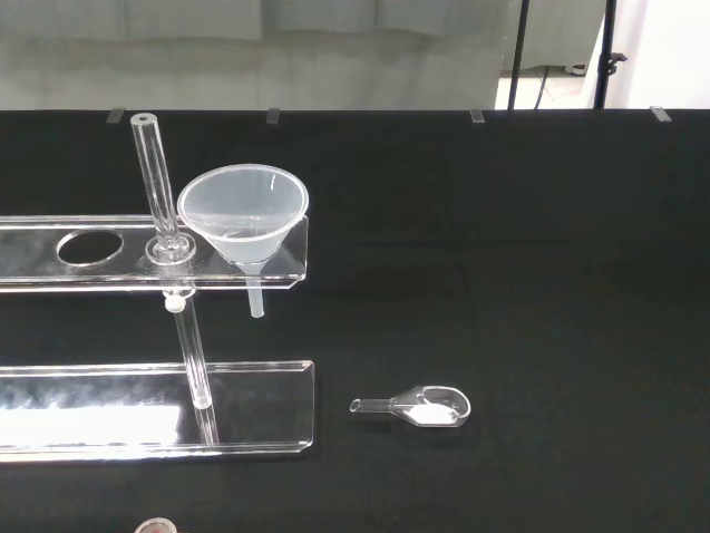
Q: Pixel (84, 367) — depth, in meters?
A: ~0.648 m.
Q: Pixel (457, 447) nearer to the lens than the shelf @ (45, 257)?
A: No.
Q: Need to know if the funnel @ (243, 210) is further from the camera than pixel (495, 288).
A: No.
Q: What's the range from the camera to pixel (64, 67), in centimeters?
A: ~132.2 cm.
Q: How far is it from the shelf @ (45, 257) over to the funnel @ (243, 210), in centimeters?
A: ~14.3 cm.
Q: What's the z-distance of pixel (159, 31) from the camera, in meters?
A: ~1.281 m.
